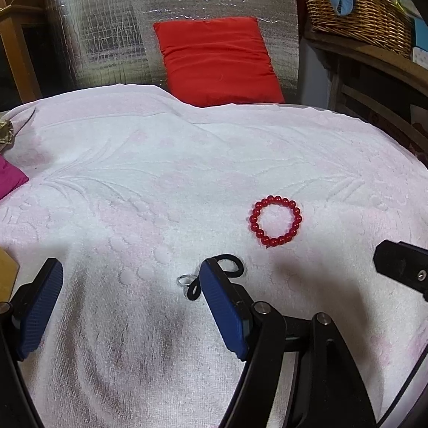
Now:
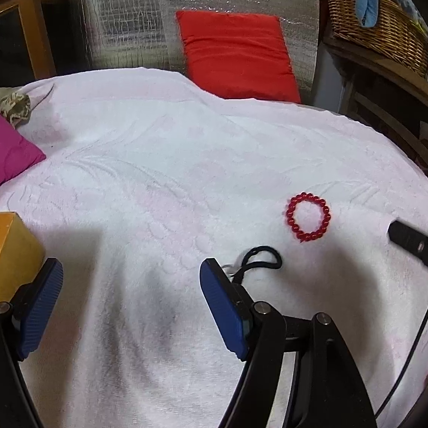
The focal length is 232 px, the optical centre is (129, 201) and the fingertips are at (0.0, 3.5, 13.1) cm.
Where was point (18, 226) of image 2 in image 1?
out of view
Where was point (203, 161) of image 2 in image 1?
[169, 172]
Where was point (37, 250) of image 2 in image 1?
[10, 267]
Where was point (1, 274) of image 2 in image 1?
out of view
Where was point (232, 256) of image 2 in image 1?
[191, 266]
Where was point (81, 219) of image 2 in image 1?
[51, 237]
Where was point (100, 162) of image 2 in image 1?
[73, 181]
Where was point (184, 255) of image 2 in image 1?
[141, 266]
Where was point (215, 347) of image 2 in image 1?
[164, 355]
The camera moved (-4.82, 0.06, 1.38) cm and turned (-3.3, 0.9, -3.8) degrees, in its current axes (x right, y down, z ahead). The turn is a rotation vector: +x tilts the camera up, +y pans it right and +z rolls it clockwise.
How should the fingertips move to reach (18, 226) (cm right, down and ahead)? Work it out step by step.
Match in image 1: out of view, so can't triangulate
Depth by eye ≈ 18.4 cm
Right of the camera ≈ -9.6 cm
Down from the camera ≈ 2.2 cm
Offset = (right, down, depth) − fingertips = (-9.6, 2.2, 18.4) − (0.0, 3.5, 13.1) = (-9.6, -1.3, 5.3) cm
Is that point where the fingertips would close? no
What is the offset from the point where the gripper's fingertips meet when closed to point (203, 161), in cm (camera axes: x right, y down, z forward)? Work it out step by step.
Match in image 1: (169, 172)
Lens distortion: too large to triangulate
Depth by eye ≈ 31.3 cm
Right of the camera ≈ 10.5 cm
Down from the camera ≈ -5.6 cm
Offset = (right, down, depth) − fingertips = (10.5, -5.6, 31.3) − (0.0, 3.5, 13.1) = (10.5, -9.1, 18.2) cm
Is that point where the fingertips would close? no
